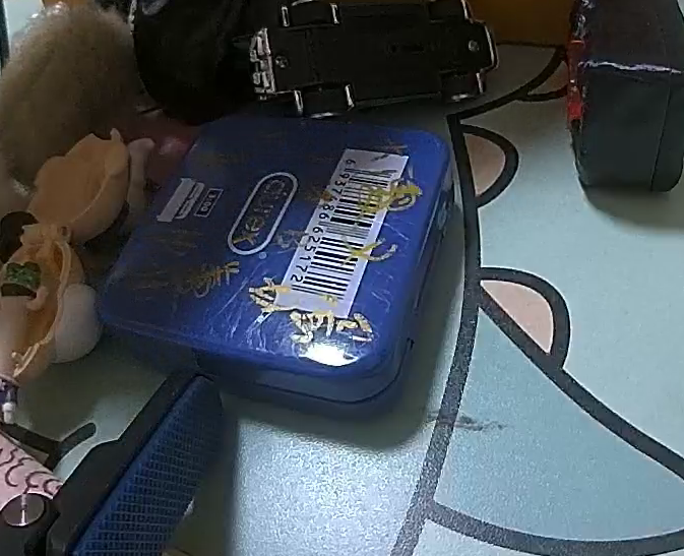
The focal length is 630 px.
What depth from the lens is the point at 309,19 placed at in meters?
0.15

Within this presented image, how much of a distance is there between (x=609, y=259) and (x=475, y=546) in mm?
70

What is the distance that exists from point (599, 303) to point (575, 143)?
4.3 cm

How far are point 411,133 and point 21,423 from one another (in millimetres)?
116

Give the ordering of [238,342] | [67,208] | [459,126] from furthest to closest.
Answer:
1. [459,126]
2. [67,208]
3. [238,342]

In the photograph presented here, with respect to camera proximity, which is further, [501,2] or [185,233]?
[501,2]

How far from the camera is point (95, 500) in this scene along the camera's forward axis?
0.08 metres

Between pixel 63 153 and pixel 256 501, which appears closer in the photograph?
pixel 256 501

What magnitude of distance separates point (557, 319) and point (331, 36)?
0.09 meters

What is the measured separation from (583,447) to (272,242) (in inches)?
2.85

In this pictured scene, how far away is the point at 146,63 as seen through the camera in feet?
0.54

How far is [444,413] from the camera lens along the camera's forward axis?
0.389 ft

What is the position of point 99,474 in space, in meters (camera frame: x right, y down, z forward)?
(-0.037, 0.030, 0.086)

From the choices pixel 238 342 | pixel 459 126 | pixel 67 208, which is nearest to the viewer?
pixel 238 342

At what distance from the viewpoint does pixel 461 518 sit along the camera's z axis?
0.11 metres

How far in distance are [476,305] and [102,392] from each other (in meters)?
0.09

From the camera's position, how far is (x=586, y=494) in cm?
10.3

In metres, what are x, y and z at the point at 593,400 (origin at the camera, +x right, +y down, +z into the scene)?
(0.047, 0.025, 0.113)

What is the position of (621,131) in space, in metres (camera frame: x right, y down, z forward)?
(0.062, -0.032, 0.128)

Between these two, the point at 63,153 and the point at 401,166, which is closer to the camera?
the point at 401,166

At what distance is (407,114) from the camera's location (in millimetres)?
173

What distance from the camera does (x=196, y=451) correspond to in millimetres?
110

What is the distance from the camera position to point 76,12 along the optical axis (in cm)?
16.4
